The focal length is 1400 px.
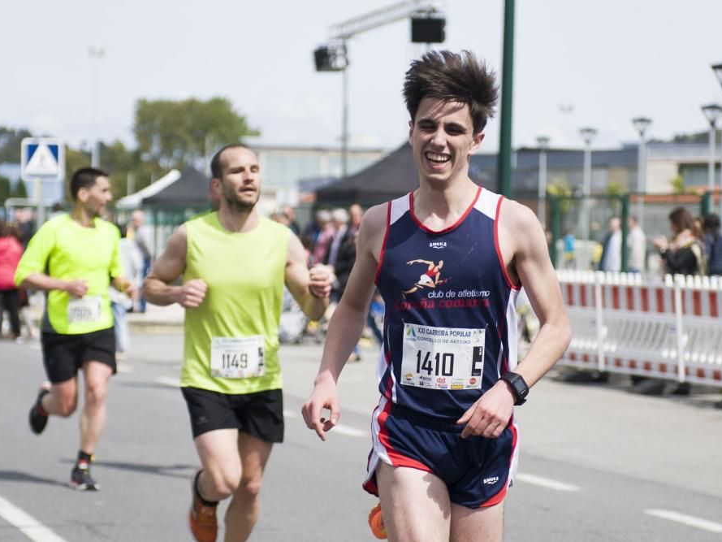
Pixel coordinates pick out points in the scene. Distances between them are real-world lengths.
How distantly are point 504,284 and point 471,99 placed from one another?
540 millimetres

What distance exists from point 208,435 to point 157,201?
94.2 ft

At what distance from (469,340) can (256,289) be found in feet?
7.84

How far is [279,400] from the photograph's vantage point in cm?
625

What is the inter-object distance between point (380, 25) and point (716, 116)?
25156 mm

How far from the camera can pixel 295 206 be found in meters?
27.7

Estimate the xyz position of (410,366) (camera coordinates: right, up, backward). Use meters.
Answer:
(0.14, -0.28, -4.08)

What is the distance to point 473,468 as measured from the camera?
406cm

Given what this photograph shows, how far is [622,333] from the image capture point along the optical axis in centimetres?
1445

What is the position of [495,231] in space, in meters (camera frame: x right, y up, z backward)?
(0.39, 0.11, -4.04)

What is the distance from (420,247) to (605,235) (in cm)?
1547

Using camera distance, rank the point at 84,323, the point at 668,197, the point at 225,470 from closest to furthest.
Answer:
1. the point at 225,470
2. the point at 84,323
3. the point at 668,197

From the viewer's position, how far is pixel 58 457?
9.72m

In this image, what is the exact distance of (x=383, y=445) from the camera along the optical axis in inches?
162

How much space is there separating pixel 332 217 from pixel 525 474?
34.3ft

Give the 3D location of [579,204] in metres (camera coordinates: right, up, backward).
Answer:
(3.09, 0.94, -19.84)

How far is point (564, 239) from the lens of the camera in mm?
19948

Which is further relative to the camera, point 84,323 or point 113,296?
point 113,296

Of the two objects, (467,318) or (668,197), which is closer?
(467,318)

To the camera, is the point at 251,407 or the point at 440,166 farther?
the point at 251,407

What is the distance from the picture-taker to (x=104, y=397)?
851cm

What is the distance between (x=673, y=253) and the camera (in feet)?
47.1

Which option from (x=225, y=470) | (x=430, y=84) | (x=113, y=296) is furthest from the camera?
(x=113, y=296)
